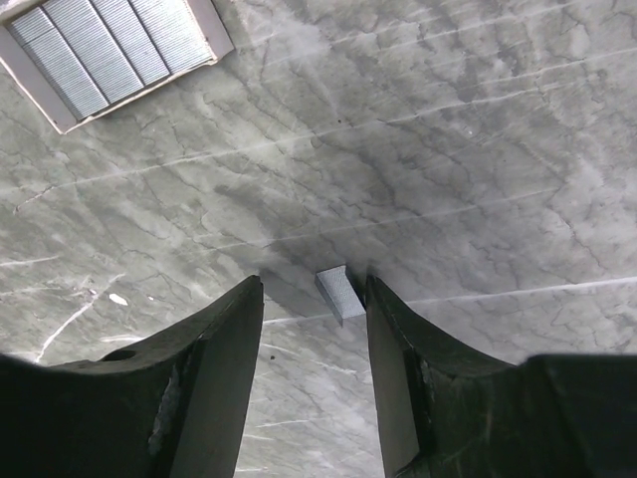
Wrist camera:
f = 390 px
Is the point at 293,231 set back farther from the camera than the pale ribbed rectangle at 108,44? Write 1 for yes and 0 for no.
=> 1
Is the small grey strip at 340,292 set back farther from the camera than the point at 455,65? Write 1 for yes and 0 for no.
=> 1
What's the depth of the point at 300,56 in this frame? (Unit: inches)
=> 4.2 inches
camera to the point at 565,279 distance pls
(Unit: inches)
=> 5.6 inches
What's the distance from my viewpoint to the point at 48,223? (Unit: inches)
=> 5.8 inches
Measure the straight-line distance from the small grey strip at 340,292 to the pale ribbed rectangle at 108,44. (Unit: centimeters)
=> 10.8 centimeters
